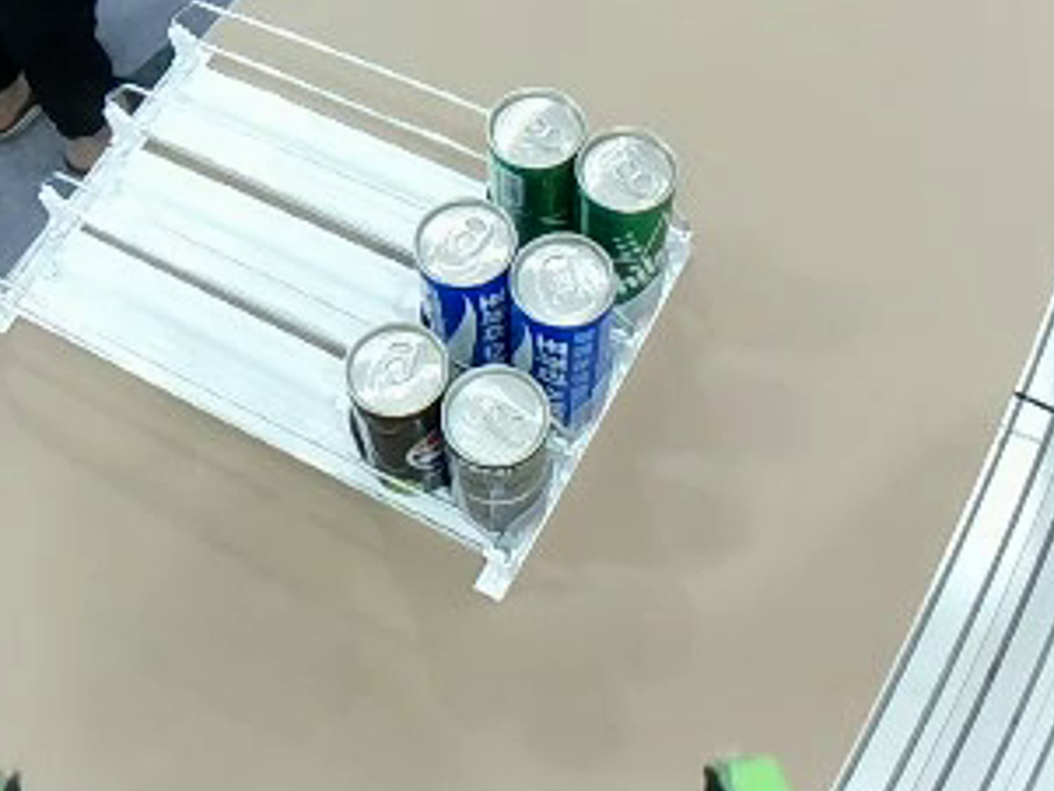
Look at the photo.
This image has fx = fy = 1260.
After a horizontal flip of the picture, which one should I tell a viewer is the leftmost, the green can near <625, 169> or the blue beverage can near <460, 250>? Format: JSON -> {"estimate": "the green can"}
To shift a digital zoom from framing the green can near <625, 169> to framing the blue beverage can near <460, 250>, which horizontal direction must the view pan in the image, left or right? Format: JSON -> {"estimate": "left"}
